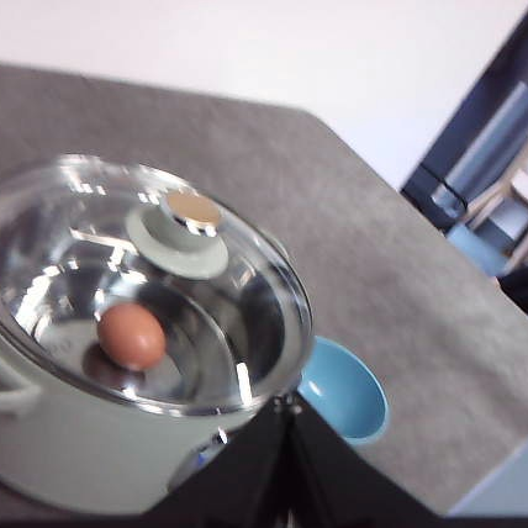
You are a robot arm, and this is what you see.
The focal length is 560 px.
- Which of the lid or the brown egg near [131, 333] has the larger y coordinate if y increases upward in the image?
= the lid
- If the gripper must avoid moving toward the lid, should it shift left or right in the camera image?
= right
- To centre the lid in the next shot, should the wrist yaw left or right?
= left
